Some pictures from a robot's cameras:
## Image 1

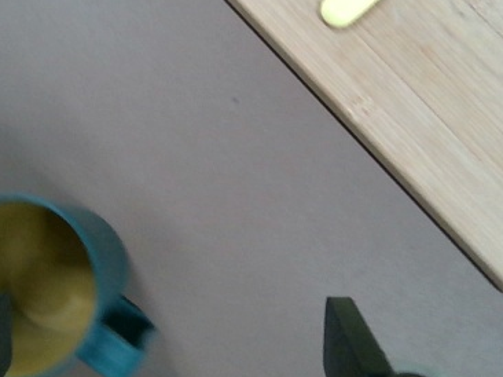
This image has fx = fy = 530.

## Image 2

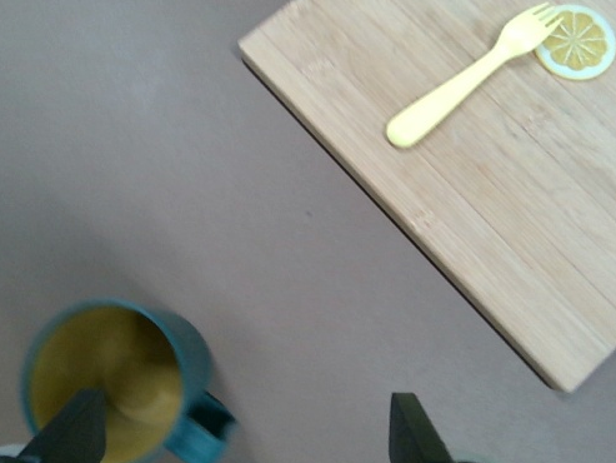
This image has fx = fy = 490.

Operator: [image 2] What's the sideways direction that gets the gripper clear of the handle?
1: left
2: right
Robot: 1: left
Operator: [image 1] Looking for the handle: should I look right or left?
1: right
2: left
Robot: 1: right
